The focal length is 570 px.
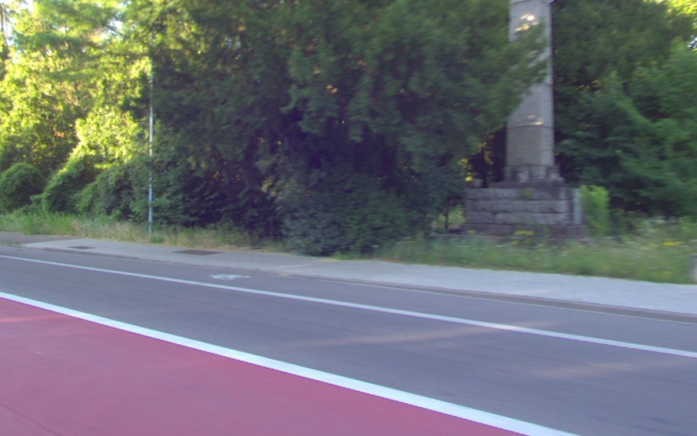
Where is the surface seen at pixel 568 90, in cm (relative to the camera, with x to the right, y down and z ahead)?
(719, -410, 1971)

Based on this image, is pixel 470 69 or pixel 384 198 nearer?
pixel 470 69

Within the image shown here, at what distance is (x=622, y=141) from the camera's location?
61.1 ft

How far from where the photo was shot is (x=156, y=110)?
15503mm

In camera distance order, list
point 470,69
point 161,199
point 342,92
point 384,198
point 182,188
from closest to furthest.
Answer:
point 470,69 → point 342,92 → point 384,198 → point 182,188 → point 161,199

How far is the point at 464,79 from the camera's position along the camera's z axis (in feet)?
46.4

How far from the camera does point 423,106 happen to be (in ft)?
44.7

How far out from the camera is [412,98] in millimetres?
16592

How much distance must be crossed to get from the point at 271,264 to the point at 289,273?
192 centimetres

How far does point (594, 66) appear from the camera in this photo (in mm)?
19150

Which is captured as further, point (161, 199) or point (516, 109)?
point (161, 199)

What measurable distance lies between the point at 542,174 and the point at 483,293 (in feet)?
30.7

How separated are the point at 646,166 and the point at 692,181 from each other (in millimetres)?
1899

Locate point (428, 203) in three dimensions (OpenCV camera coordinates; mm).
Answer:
(2524, -448, 18944)

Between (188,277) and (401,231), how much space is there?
236 inches

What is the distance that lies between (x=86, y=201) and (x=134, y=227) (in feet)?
20.8

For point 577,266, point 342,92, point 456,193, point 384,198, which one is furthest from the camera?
point 456,193

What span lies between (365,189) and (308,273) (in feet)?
11.2

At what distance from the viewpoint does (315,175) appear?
15814mm

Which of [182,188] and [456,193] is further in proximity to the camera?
[182,188]

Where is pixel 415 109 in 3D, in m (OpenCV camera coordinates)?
(1.68, -2.70, 14.83)

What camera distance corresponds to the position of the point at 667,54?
843 inches

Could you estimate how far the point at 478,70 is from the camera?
1368cm
